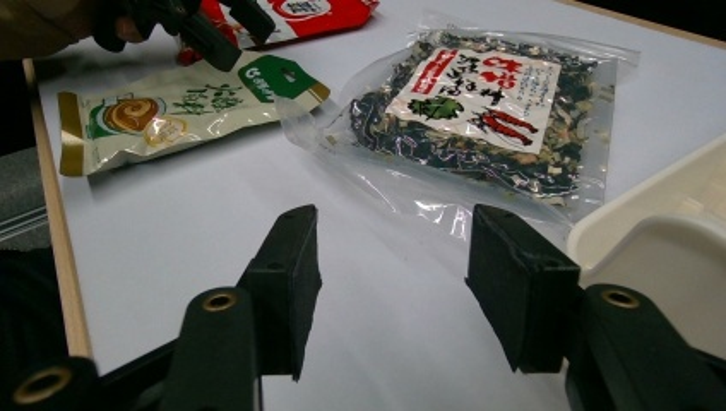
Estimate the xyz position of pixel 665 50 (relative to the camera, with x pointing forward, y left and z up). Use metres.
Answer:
(0.327, -0.268, 0.137)

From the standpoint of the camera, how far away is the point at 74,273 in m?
0.195

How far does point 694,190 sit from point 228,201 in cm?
24.1

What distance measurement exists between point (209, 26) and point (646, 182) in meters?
0.282

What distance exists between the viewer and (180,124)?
262mm

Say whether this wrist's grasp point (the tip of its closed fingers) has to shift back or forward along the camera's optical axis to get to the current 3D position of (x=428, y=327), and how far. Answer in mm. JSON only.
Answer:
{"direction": "forward", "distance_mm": 50}

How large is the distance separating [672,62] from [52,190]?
486 mm

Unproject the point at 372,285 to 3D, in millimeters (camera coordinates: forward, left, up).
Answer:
(178, -5, -38)

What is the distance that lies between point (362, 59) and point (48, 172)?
25.8 cm

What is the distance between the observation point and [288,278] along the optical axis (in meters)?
0.070

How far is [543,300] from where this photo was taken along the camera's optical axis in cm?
7.1

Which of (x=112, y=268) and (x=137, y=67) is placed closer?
(x=112, y=268)

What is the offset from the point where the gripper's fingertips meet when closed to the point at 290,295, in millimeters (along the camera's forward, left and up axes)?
(-42, 23, -10)

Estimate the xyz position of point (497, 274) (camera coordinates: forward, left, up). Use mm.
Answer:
(86, -31, -16)

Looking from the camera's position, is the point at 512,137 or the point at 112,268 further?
the point at 512,137

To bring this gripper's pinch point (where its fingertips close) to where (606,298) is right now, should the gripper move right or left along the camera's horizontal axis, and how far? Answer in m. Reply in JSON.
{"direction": "right", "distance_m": 0.035}

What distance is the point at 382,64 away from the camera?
30.2 centimetres

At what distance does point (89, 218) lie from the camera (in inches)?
8.63

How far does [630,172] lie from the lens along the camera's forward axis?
0.729 feet

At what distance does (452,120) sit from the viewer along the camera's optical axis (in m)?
0.240

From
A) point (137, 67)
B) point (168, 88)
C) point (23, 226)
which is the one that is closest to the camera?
point (168, 88)

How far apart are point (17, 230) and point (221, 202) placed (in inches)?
49.79

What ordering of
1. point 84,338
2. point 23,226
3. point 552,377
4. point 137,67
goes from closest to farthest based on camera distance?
point 552,377 → point 84,338 → point 137,67 → point 23,226

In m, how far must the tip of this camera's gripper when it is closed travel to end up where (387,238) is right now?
0.086

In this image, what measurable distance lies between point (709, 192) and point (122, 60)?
0.463 meters

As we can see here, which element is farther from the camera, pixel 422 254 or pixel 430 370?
pixel 422 254

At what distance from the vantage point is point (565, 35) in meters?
0.356
